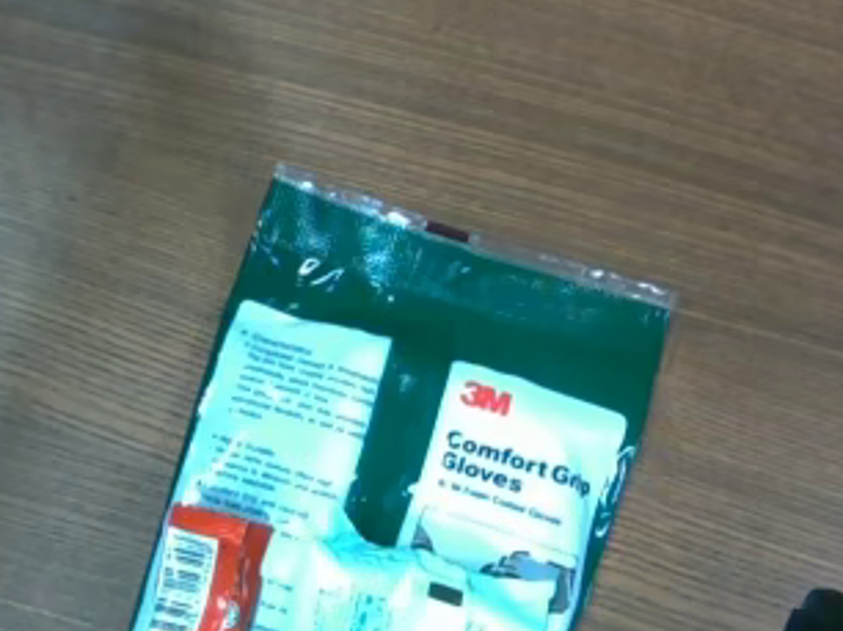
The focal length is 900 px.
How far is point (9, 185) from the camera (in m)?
0.304
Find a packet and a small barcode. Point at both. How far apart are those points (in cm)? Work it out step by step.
Packet: at (436, 367), depth ~ 28.6 cm
Small barcode: at (185, 569), depth ~ 26.1 cm
Gap in the image plane ~ 9.6 cm
Depth gap = 28.6 - 26.1 = 2.5 cm
Straight-line distance = sqrt(gap in the image plane**2 + depth gap**2) = sqrt(9.6**2 + 2.5**2) = 9.9 cm
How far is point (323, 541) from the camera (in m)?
0.260
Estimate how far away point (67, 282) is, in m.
0.299
